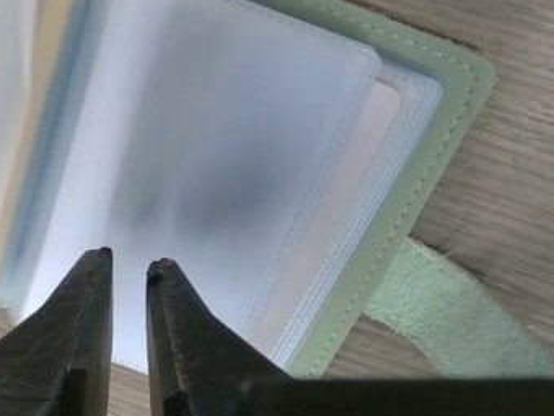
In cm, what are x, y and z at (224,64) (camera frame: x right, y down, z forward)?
(-1.1, -2.9, 14.4)

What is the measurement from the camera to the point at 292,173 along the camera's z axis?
0.508 ft

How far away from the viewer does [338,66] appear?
14.5cm

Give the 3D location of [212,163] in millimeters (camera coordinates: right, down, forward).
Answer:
(-14, -10, 154)

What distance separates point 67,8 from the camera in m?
0.14

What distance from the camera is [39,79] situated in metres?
0.15

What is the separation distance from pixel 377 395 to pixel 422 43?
122 mm

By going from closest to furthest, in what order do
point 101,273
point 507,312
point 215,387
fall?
point 215,387 < point 101,273 < point 507,312

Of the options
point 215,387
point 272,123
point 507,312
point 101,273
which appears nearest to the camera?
point 215,387

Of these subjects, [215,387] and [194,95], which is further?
[194,95]

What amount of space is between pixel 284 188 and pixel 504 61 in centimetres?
5.0

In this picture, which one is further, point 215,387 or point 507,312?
point 507,312

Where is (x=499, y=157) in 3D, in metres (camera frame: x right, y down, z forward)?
(0.045, -0.011, 0.157)

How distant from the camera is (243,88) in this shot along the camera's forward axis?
0.15m

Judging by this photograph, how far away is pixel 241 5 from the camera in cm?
14.1

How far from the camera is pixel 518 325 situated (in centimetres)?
17.2

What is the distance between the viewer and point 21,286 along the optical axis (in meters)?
0.17

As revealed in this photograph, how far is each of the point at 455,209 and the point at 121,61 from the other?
0.08 meters

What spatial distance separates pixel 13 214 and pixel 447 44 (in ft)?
0.34

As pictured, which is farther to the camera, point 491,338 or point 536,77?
point 491,338

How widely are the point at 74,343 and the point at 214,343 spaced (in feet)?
0.06

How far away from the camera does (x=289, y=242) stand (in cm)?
16.2
